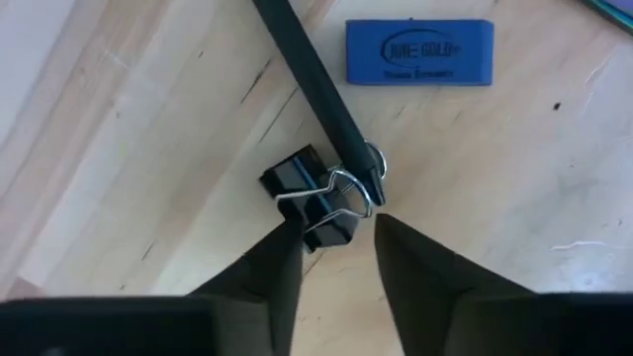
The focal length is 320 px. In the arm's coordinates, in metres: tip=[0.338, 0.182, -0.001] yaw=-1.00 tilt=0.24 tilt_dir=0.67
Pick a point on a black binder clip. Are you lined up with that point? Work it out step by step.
Black binder clip: at (316, 198)
Going straight down, the gripper lands at: (346, 233)
Gap right in the image ≈ -0.011 m
Gap up in the image ≈ 0.013 m
Image right, in the arm's axes = (cos(yaw), sin(yaw)) = (cos(-1.00), sin(-1.00)) = (0.540, -0.841)
Image up, in the arm's axes = (-sin(yaw), cos(yaw)) = (0.841, 0.540)
Move = gap right × image right + gap up × image up = -0.011 × (0.540, -0.841) + 0.013 × (0.841, 0.540) = (0.005, 0.016) m
New position = tip + move = (0.338, 0.182) + (0.005, 0.016) = (0.343, 0.198) m
Length of the move = √(0.005² + 0.016²) = 0.017 m
Lined up (within 0.02 m)? 0.017 < 0.02, so yes
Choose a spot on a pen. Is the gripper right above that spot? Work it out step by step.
Pen: at (312, 68)
Going straight down, the gripper lands at: (346, 233)
Gap right in the image ≈ -0.012 m
Gap up in the image ≈ 0.054 m
Image right, in the arm's axes = (cos(yaw), sin(yaw)) = (cos(-1.00), sin(-1.00)) = (0.540, -0.841)
Image up, in the arm's axes = (-sin(yaw), cos(yaw)) = (0.841, 0.540)
Move = gap right × image right + gap up × image up = -0.012 × (0.540, -0.841) + 0.054 × (0.841, 0.540) = (0.039, 0.039) m
New position = tip + move = (0.338, 0.182) + (0.039, 0.039) = (0.377, 0.221) m
Length of the move = √(0.039² + 0.039²) = 0.055 m
Lined up (within 0.02 m)? 0.055 ≥ 0.02, so no
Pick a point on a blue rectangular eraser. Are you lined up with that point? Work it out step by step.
Blue rectangular eraser: at (418, 51)
Going straight down, the gripper lands at: (346, 233)
Gap right in the image ≈ 0.021 m
Gap up in the image ≈ 0.059 m
Image right, in the arm's axes = (cos(yaw), sin(yaw)) = (cos(-1.00), sin(-1.00)) = (0.540, -0.841)
Image up, in the arm's axes = (-sin(yaw), cos(yaw)) = (0.841, 0.540)
Move = gap right × image right + gap up × image up = 0.021 × (0.540, -0.841) + 0.059 × (0.841, 0.540) = (0.061, 0.014) m
New position = tip + move = (0.338, 0.182) + (0.061, 0.014) = (0.399, 0.196) m
Length of the move = √(0.061² + 0.014²) = 0.063 m
Lined up (within 0.02 m)? 0.063 ≥ 0.02, so no
